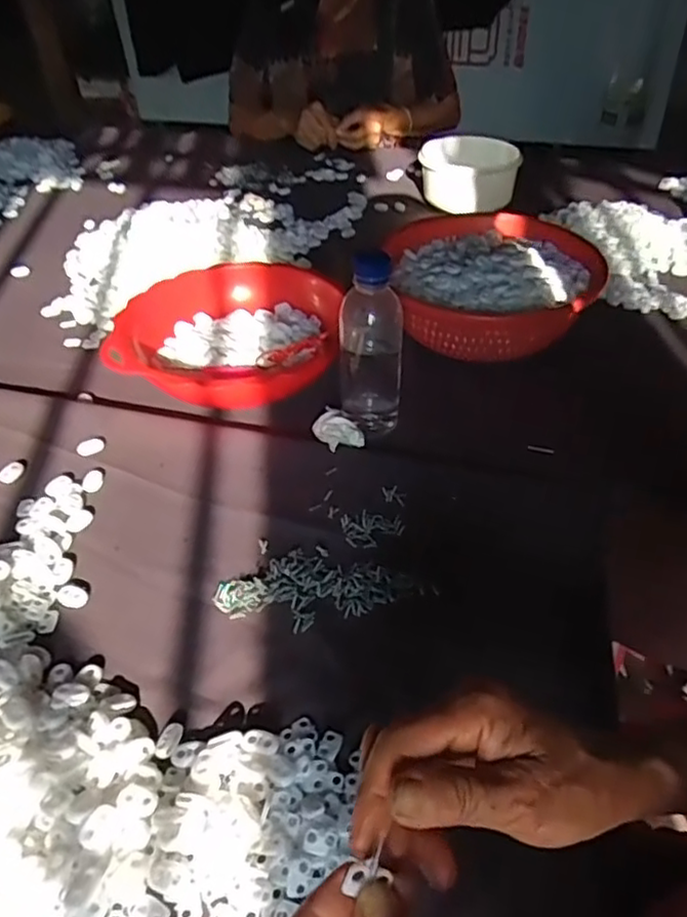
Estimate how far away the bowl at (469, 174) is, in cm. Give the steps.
Opposite edges: (417, 160), (522, 160)
Physical size ≈ 17.5 cm
Size in pixels = 522 - 417 = 105 px
Focal length ≈ 670 px
Distance = focal length · physical size / size in pixels = 670 · 17.5 / 105 = 111.7 cm
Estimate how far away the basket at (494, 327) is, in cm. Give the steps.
Opposite edges: (392, 280), (607, 280)
Physical size ≈ 25.2 cm
Size in pixels = 607 - 392 = 215 px
Distance = focal length · physical size / size in pixels = 670 · 25.2 / 215 = 78.5 cm
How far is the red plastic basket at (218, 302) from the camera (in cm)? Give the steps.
Opposite edges: (100, 347), (337, 347)
Physical size ≈ 25.7 cm
Size in pixels = 337 - 100 = 237 px
Distance = focal length · physical size / size in pixels = 670 · 25.7 / 237 = 72.7 cm
